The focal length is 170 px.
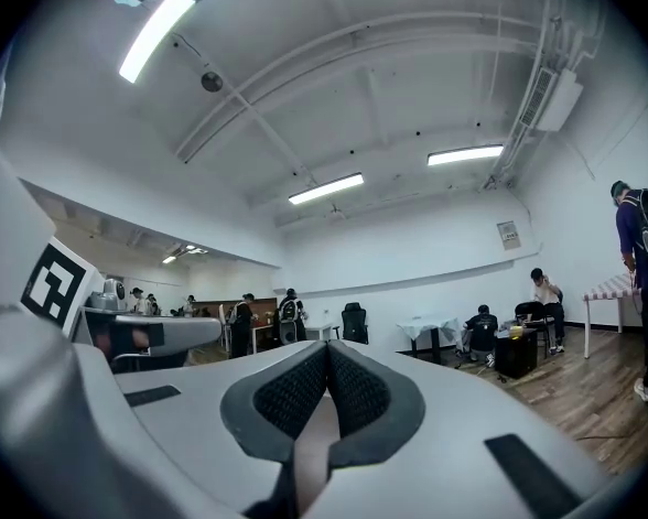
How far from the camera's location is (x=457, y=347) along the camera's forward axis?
2049 millimetres

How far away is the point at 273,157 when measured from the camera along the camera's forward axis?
8.496 feet

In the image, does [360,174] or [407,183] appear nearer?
[360,174]

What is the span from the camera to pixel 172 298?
19.055 feet

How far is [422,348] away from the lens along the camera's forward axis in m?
2.757

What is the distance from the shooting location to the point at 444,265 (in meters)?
2.951

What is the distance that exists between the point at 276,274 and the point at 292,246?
2.997 feet

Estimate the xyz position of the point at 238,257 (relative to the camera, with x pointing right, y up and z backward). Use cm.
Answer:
(-176.4, 4.6, -324.9)

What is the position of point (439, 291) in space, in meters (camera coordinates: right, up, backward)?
(2.317, -0.646, -2.941)

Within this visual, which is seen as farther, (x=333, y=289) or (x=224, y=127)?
(x=333, y=289)

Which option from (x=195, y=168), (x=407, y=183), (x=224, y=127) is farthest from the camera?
(x=407, y=183)

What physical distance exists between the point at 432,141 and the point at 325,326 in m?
4.129

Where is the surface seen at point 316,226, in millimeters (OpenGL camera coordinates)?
(-192, 884, -4408)

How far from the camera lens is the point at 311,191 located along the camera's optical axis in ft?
8.595

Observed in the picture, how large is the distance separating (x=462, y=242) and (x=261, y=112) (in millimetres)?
4174

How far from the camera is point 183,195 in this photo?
2193mm

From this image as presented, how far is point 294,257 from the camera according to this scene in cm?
450.2

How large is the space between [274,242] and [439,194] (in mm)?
4154

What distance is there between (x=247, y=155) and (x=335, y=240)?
2636 mm

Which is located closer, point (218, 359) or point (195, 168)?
point (195, 168)

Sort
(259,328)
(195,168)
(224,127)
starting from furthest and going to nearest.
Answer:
(259,328), (195,168), (224,127)

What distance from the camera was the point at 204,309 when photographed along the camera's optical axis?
5438mm

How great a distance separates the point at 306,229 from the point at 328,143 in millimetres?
2424
